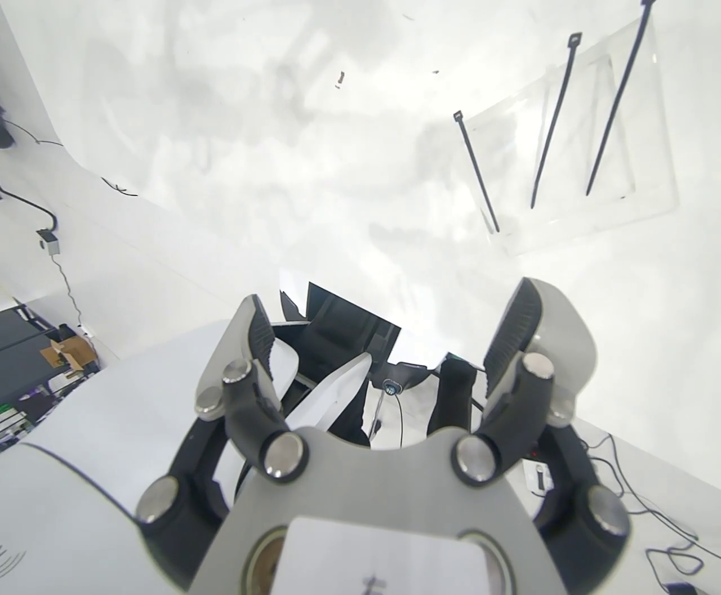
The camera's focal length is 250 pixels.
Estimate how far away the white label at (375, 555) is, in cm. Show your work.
True size ~ 3.8 cm
Endpoints: (281, 555), (484, 555)
Apparent size = 484 - 281 = 203 px
Distance from the camera = focal length * true size / apparent size = 250 * 3.8 / 203 = 4.7 cm
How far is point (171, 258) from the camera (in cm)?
168.2
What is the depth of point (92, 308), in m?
2.609
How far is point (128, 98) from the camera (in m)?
0.290
